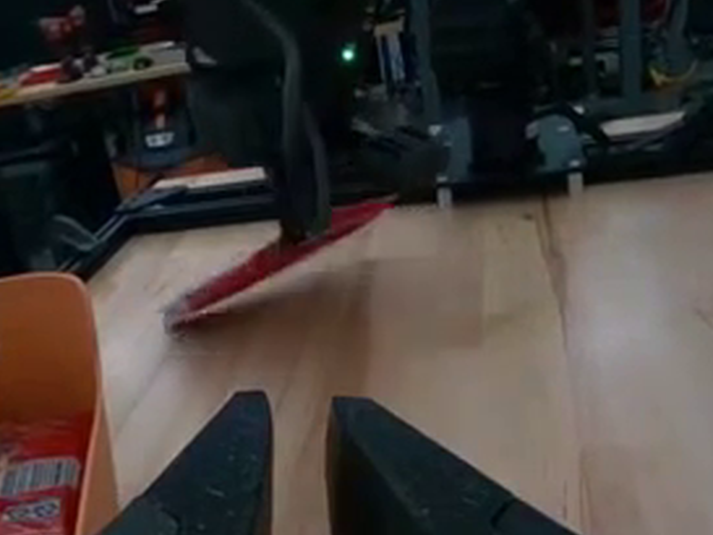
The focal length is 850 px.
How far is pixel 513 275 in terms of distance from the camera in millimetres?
618

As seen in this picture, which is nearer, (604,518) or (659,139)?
(604,518)

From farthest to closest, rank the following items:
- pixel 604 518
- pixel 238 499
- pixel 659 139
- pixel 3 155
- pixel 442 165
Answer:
pixel 3 155
pixel 659 139
pixel 442 165
pixel 604 518
pixel 238 499

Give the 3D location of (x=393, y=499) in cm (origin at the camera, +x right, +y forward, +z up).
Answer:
(0.3, 7.7, -2.1)

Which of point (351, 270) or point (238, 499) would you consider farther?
point (351, 270)

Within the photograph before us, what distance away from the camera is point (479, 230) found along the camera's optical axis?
2.314ft

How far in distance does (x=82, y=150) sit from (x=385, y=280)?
8.428 feet

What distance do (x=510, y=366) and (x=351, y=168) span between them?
14.9cm

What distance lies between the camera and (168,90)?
2832mm

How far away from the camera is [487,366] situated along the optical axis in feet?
1.683

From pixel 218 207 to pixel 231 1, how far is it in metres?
0.410

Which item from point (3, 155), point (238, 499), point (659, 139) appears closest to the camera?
point (238, 499)

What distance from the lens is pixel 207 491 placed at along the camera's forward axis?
7.4 cm

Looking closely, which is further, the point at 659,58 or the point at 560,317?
the point at 659,58

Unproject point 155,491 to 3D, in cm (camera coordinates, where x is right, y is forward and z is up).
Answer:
(-1.8, 7.4, -2.0)

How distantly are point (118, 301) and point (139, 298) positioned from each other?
0.062 feet

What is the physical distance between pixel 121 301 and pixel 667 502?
1.501ft

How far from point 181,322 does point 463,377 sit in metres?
0.232

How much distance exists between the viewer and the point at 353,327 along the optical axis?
585 millimetres

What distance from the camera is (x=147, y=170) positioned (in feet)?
9.367

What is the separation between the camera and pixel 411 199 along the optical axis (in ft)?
2.556

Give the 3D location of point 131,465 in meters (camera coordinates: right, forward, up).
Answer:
(-0.129, 0.471, -0.114)

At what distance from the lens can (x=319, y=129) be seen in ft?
1.602
